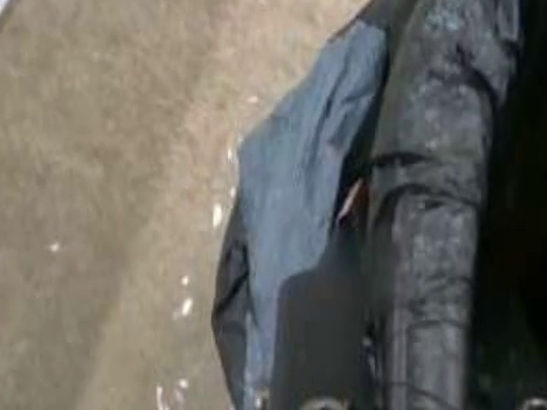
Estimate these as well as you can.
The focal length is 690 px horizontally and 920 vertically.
The distance from the camera to the spot at x=293, y=241 is 13.7 centimeters.
The spot at x=382, y=379 lies at a distance from the spot at x=293, y=241 of about 4.1 centimeters.
The photo places the spot at x=382, y=379 at a depth of 10.1 centimeters.
The depth of the spot at x=232, y=72 is 53.5 centimeters.
The estimated depth of the spot at x=487, y=21 from the camera is 11.1 centimeters.
The range from the camera to the spot at x=344, y=186 is 13.4 centimeters.
The estimated depth of the spot at x=432, y=51 from the camera is 11.1 centimeters.
Seen from the camera, the spot at x=94, y=205 lies at a depth of 47.9 centimeters.
